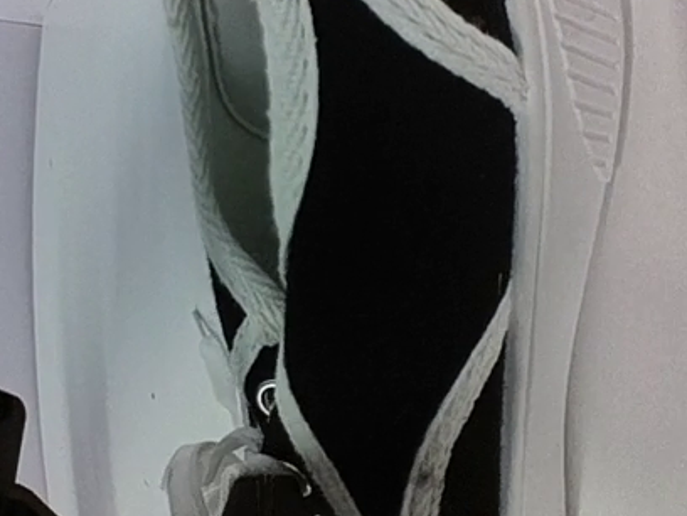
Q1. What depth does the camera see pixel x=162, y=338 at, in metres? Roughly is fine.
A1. 0.29 m

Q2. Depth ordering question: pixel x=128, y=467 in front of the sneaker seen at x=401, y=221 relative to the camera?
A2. nope

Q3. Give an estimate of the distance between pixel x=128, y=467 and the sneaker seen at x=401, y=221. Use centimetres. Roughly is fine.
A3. 33 cm

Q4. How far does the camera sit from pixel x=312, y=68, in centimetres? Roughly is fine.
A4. 8 cm

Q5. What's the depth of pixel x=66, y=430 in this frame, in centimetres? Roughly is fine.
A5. 46 cm

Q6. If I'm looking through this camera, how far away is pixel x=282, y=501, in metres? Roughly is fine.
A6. 0.08 m

